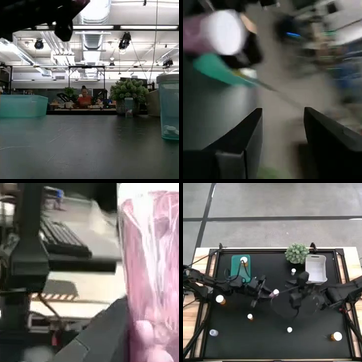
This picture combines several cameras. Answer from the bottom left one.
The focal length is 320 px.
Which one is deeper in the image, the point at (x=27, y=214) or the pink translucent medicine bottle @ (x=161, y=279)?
the point at (x=27, y=214)
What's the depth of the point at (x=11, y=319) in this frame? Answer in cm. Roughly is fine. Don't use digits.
fifty-seven centimetres
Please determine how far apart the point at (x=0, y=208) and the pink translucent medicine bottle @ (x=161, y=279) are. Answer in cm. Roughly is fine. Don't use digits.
ninety-one centimetres
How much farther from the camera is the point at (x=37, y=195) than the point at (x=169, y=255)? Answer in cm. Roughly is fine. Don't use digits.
forty-two centimetres
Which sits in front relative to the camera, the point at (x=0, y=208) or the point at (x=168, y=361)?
the point at (x=168, y=361)
